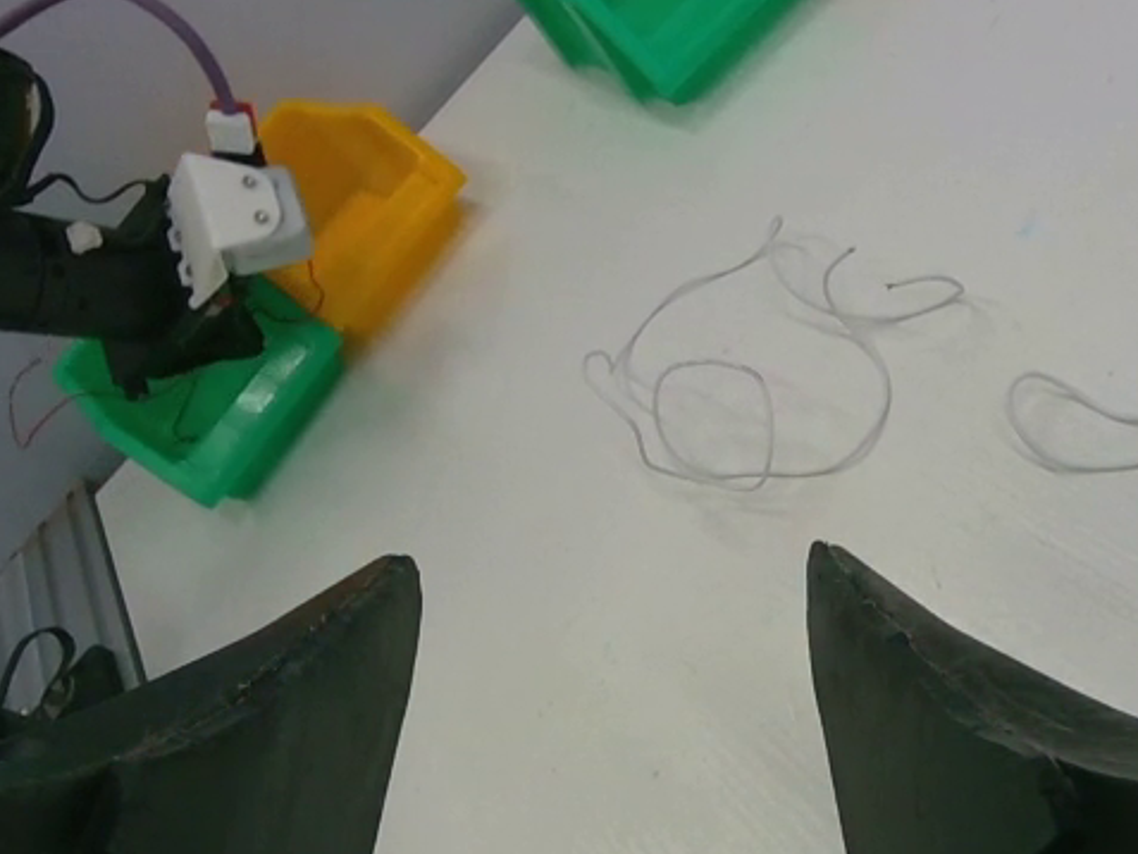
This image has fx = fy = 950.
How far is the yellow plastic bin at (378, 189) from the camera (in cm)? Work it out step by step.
Actual size ≈ 12.2 cm
Edges: (278, 283), (404, 127)
Apparent size = √((404 - 278)² + (283 - 127)²) = 201 px
Depth = focal length × actual size / apparent size = 950 × 12.2 / 201 = 57.7 cm
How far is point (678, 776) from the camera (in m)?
0.302
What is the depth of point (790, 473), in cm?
34.2
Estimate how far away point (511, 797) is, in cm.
33.2
